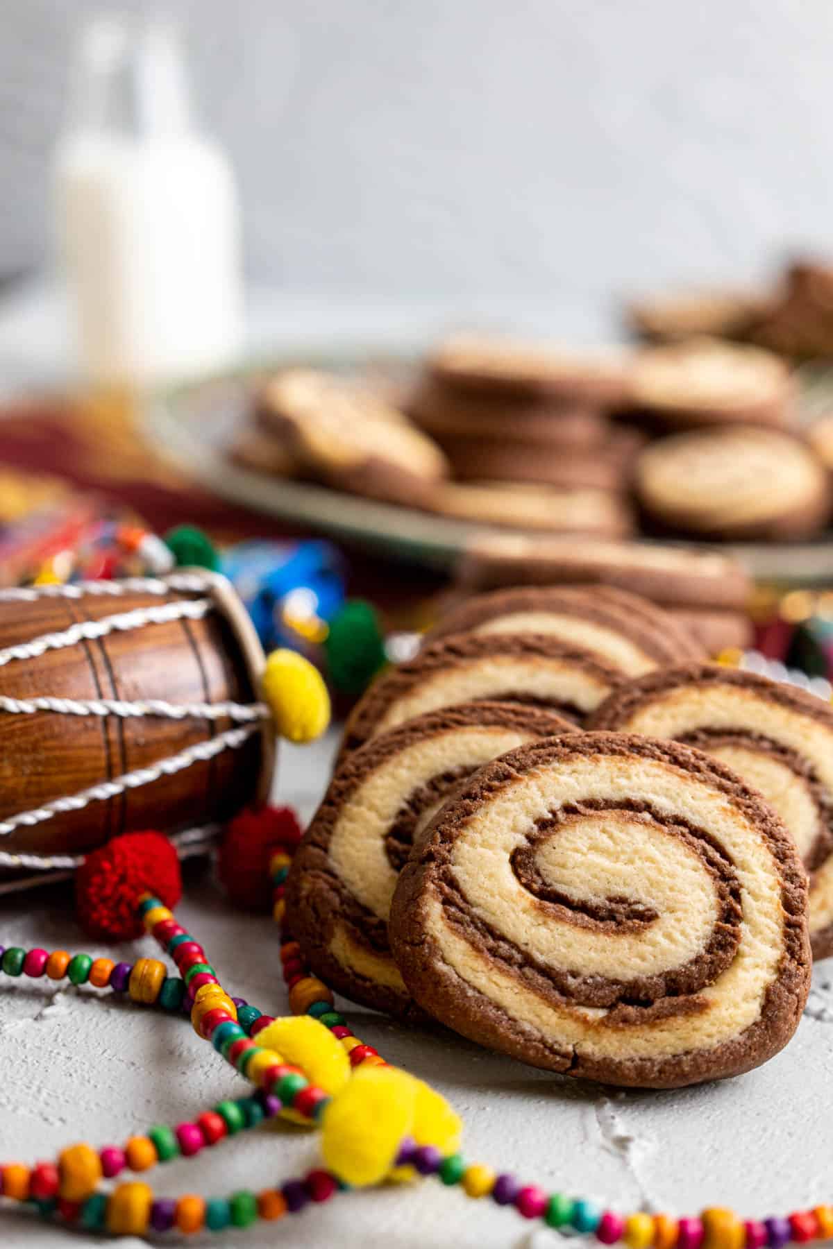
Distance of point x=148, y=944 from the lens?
about 386mm
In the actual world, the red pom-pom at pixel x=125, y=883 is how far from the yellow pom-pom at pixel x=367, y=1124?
about 81mm
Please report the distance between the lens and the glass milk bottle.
about 747mm
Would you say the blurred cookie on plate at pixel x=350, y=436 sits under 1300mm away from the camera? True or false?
true
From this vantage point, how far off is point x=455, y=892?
about 351mm
